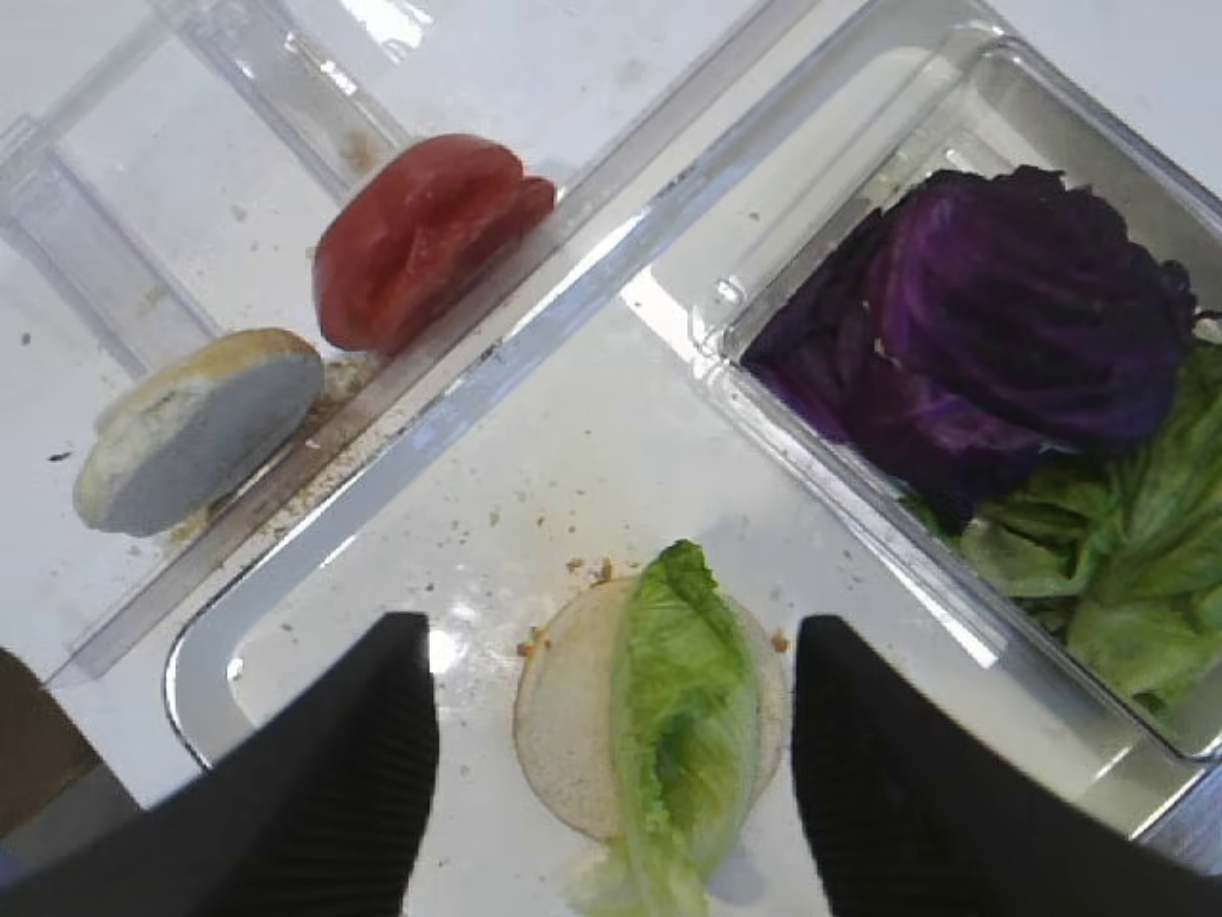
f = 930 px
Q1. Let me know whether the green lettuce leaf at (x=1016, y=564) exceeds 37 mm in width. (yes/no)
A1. no

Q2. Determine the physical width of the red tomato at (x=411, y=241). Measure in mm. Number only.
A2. 47

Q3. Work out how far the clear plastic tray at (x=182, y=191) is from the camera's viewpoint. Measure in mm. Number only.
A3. 364

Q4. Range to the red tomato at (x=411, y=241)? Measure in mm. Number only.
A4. 286

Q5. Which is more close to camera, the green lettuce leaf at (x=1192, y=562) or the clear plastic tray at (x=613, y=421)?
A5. green lettuce leaf

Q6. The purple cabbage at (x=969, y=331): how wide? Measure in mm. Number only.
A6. 109

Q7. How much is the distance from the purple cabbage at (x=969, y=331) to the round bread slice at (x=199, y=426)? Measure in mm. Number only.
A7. 236

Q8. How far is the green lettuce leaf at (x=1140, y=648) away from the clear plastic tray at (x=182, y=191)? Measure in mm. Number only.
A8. 372

